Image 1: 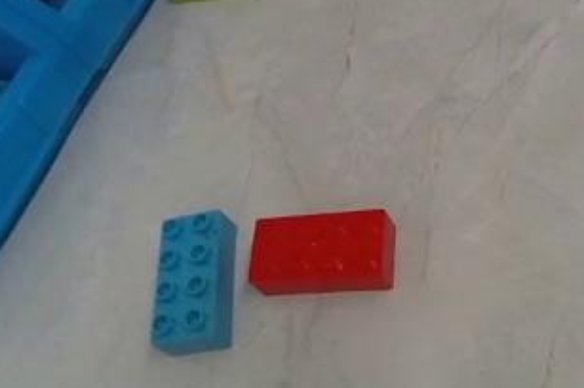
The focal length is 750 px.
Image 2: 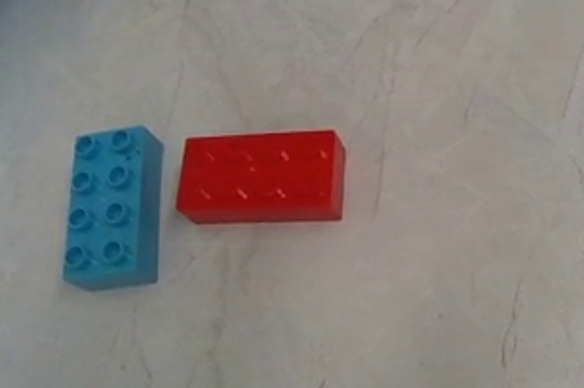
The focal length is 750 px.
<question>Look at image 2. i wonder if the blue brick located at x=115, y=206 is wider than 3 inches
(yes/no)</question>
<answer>no</answer>
